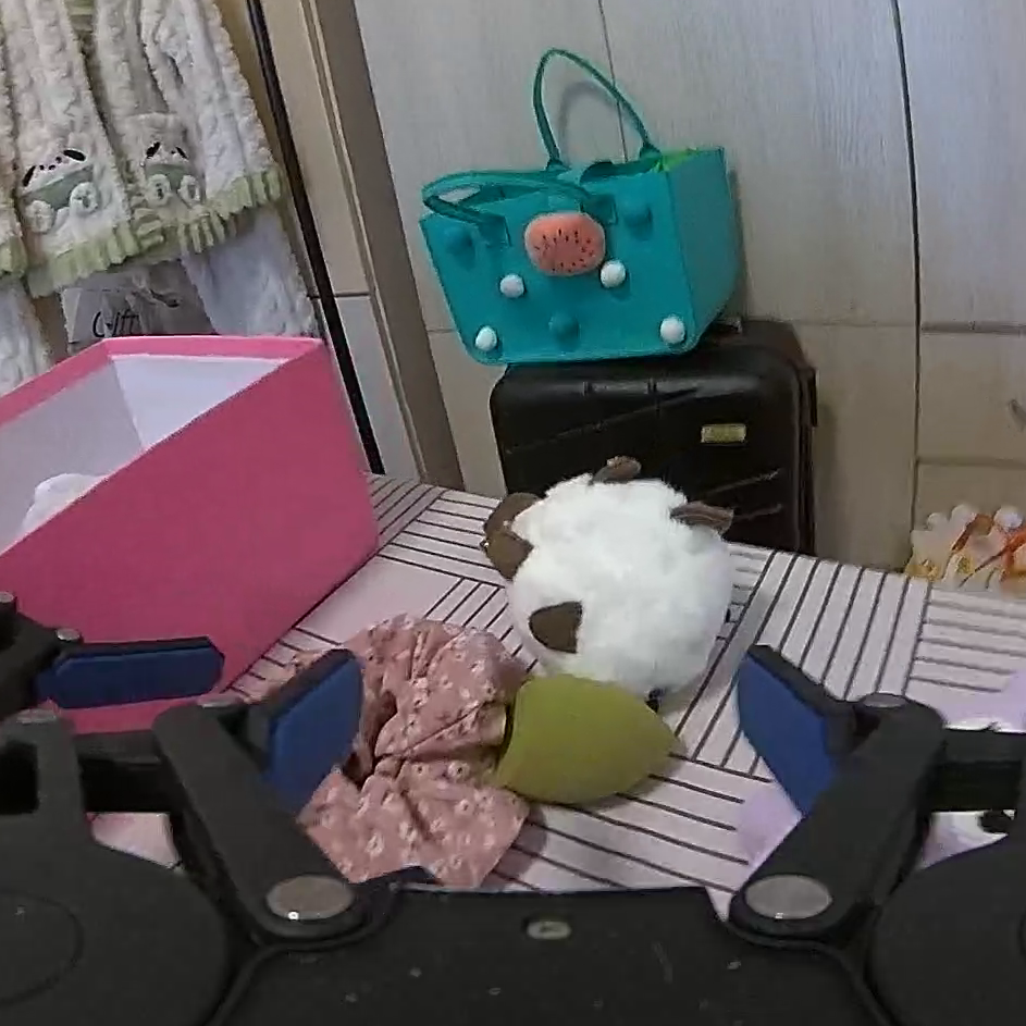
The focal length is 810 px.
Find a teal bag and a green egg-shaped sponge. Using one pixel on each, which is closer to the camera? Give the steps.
Teal bag: pixel (566, 261), depth ≈ 82.6 cm
Green egg-shaped sponge: pixel (584, 743), depth ≈ 23.2 cm
Depths: 23.2 < 82.6
Closer: green egg-shaped sponge
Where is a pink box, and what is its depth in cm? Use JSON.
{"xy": [227, 511], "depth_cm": 31.2}
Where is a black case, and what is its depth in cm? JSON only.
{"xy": [717, 419], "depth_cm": 85.0}
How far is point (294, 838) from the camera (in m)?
0.064
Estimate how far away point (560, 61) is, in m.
0.921
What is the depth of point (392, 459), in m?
1.508
